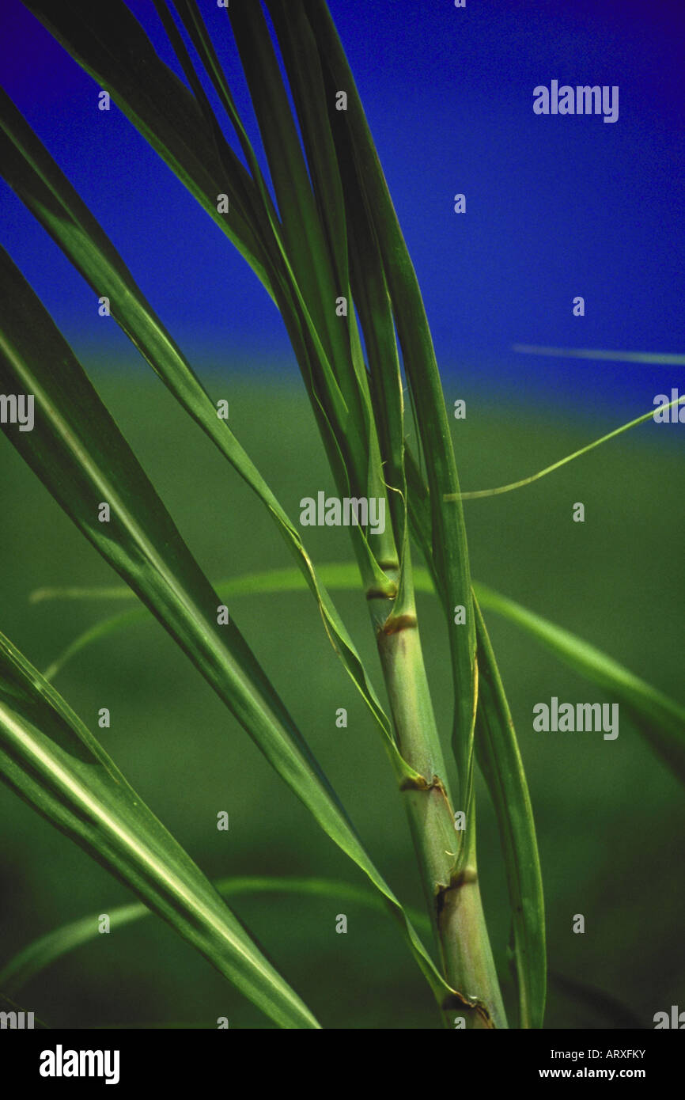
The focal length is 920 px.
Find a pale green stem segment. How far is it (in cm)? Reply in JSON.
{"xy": [437, 821], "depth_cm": 63.4}
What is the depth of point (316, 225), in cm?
62.5
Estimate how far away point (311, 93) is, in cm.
59.8
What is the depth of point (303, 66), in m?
0.592
